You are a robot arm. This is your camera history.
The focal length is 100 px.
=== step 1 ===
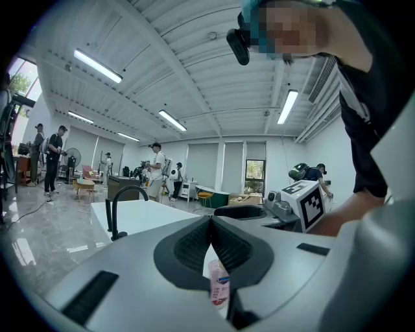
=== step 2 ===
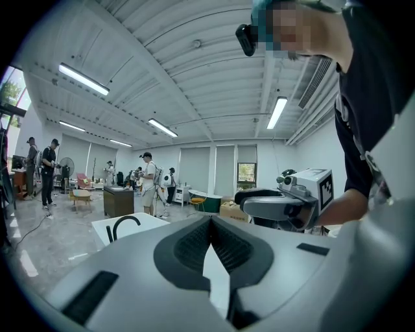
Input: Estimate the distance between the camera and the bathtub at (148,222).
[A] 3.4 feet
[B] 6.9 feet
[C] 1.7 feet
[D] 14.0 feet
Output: A
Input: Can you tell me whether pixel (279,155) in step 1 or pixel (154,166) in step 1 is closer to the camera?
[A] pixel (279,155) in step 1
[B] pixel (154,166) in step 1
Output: B
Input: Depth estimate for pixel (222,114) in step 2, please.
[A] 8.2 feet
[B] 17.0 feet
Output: A
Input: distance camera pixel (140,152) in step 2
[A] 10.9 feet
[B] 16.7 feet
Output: B
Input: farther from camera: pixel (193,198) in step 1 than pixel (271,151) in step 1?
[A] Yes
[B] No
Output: A
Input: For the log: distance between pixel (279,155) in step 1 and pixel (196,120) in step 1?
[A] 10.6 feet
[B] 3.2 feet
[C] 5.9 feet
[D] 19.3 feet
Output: A
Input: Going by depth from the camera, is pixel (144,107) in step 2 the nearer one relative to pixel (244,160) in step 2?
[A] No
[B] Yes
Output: B
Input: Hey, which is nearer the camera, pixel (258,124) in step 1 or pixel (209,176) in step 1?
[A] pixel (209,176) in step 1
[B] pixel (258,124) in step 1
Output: B
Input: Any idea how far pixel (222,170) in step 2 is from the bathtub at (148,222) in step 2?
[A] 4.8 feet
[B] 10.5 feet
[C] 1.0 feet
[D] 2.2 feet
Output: B
